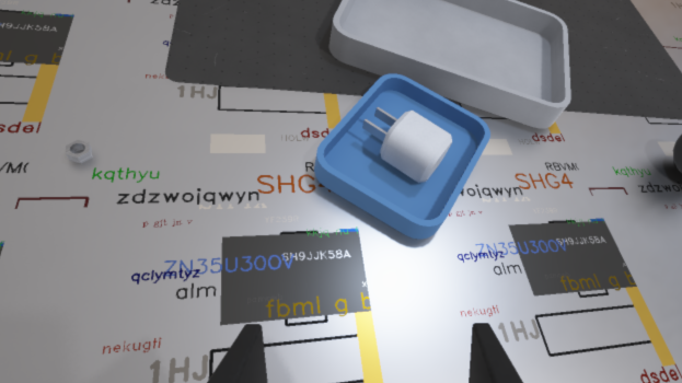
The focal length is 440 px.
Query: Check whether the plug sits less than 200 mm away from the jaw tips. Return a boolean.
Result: True
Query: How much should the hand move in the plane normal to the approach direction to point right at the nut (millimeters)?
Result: 144 mm left; 26 mm up
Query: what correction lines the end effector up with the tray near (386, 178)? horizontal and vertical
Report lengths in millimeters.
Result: 7 mm right; 4 mm up
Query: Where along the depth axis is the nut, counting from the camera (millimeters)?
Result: 213 mm
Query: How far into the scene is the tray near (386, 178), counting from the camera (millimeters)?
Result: 242 mm
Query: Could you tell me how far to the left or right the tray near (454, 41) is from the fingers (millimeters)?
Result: 59 mm right
